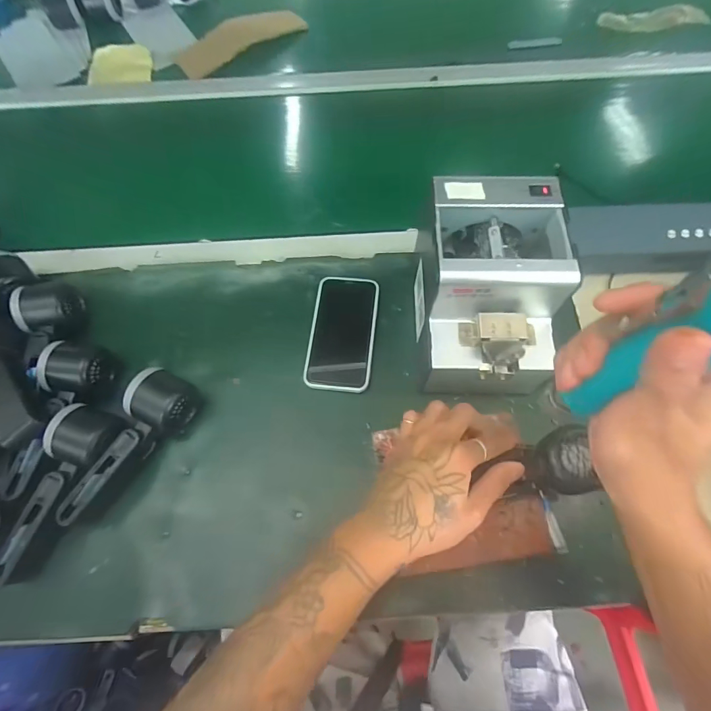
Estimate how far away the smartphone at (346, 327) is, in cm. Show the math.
Edge pixels: (347, 277), (335, 391)
True size parallel to the image plane: about 13.4 cm
Size in the image = sqrt((347 - 335)^2 + (391 - 277)^2) = 115 px
Focal length: about 410 px
Depth = focal length * true size / size in the image = 410 * 13.4 / 115 = 47.8 cm
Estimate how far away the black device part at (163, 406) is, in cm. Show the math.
Edge pixels: (129, 382), (196, 419)
True size parallel to the image plane: about 8.1 cm
Size in the image = sqrt((196 - 129)^2 + (419 - 382)^2) = 77 px
Depth = focal length * true size / size in the image = 410 * 8.1 / 77 = 43.1 cm
